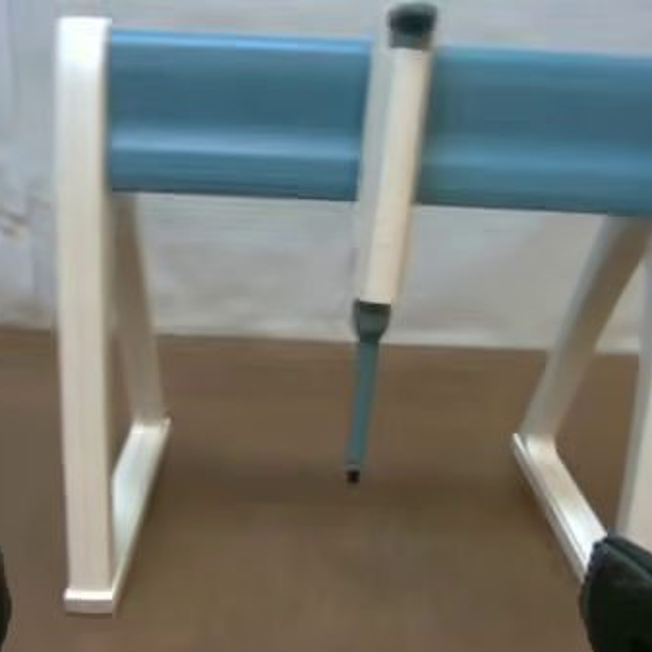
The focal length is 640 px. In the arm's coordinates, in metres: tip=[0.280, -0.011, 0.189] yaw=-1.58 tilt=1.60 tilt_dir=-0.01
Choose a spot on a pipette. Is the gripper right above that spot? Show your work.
Pipette: pixel (387, 175)
Where the gripper would land: below the picture
Offset right in the picture ≈ 0.035 m
Offset up in the picture ≈ 0.205 m
Picture right, in the arm's axes = (cos(yaw), sin(yaw)) = (cos(-1.58), sin(-1.58)) = (-0.009, -1.000)
Picture up, in the arm's axes = (-sin(yaw), cos(yaw)) = (1.000, -0.009)
Move = offset right · picture right + offset up · picture up = 0.035 · (-0.009, -1.000) + 0.205 · (1.000, -0.009) = (0.205, -0.037) m
New position = tip + move = (0.280, -0.011) + (0.205, -0.037) = (0.485, -0.048) m
Distance to move = √(0.205² + (-0.037)²) = 0.208 m
Lined up (within 0.02 m)? 0.208 ≥ 0.02, so no
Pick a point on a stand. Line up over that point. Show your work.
Stand: pixel (219, 117)
Where the gripper would land: below the picture
Offset right in the picture ≈ -0.041 m
Offset up in the picture ≈ 0.235 m
Picture right, in the arm's axes = (cos(yaw), sin(yaw)) = (cos(-1.58), sin(-1.58)) = (-0.009, -1.000)
Picture up, in the arm's axes = (-sin(yaw), cos(yaw)) = (1.000, -0.009)
Move = offset right · picture right + offset up · picture up = -0.041 · (-0.009, -1.000) + 0.235 · (1.000, -0.009) = (0.235, 0.039) m
New position = tip + move = (0.280, -0.011) + (0.235, 0.039) = (0.515, 0.028) m
Distance to move = √(0.235² + 0.039²) = 0.238 m
Lined up before the move (within 0.02 m)? 0.238 ≥ 0.02, so no
